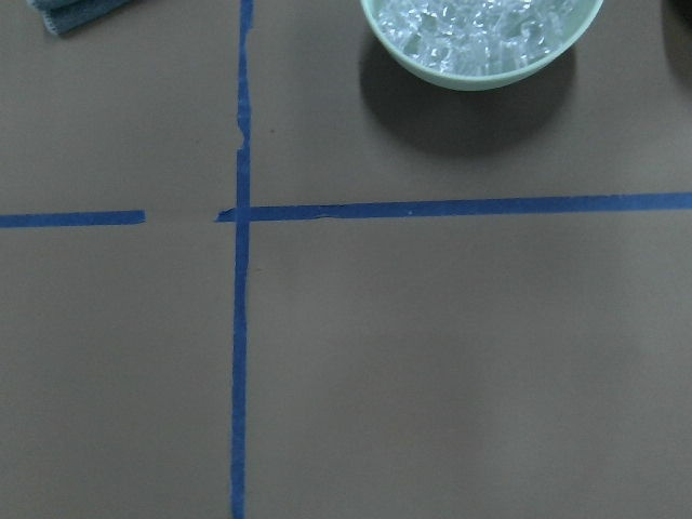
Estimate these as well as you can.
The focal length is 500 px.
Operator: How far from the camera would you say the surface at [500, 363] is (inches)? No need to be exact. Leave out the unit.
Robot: 12
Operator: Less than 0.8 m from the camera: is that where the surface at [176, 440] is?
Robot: yes
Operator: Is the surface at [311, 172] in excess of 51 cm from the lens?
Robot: no
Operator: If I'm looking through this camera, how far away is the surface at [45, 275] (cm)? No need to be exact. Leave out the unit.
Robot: 36
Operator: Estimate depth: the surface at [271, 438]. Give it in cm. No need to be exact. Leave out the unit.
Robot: 33
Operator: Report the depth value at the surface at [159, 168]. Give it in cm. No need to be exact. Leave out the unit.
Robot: 35
